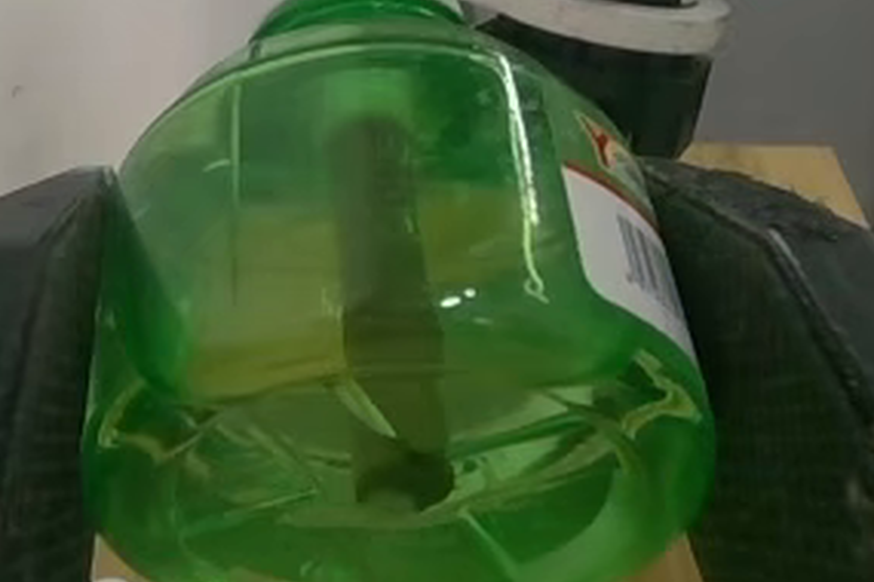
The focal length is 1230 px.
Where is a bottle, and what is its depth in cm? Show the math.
Position in the image: (400, 399)
Edge pixels: (102, 292), (673, 292)
Apparent size = 673 - 102 = 571 px
Actual size ~ 4.0 cm
Depth = focal length * actual size / apparent size = 1230 * 4.0 / 571 = 8.6 cm
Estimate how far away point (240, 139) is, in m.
0.09
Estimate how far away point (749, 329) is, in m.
0.08
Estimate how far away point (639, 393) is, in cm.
7.7
